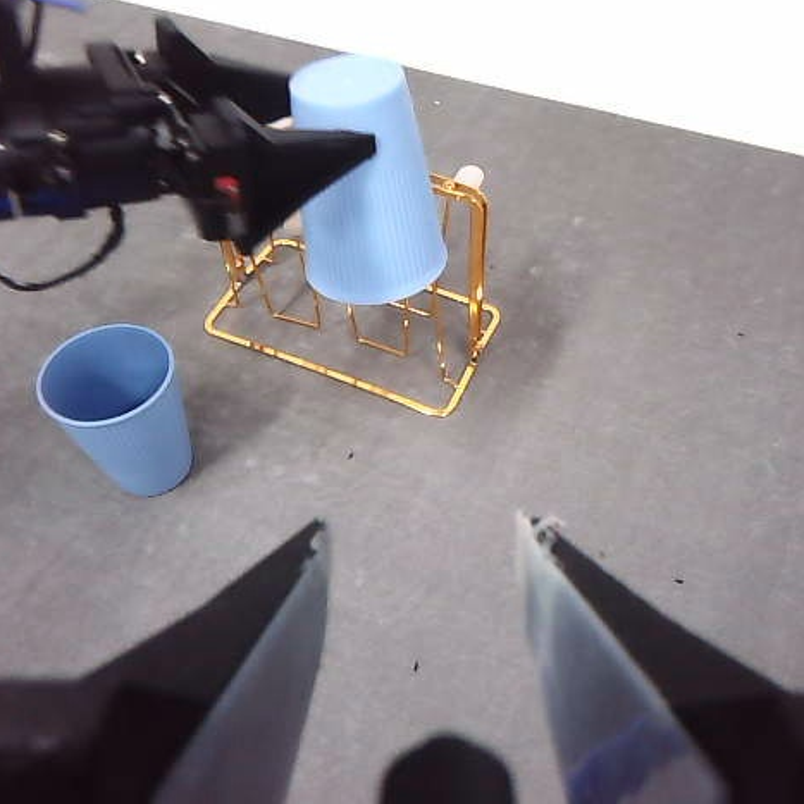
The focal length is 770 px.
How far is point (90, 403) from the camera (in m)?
0.530
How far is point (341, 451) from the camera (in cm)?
58.0
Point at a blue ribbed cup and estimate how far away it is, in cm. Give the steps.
Position in the image: (376, 248)
Edge pixels: (357, 56), (380, 302)
Apparent size = √((380 − 357)² + (302 − 56)²) = 247 px
Actual size ≈ 13.4 cm
Depth = focal length × actual size / apparent size = 770 × 13.4 / 247 = 41.8 cm
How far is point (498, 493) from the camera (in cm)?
56.0
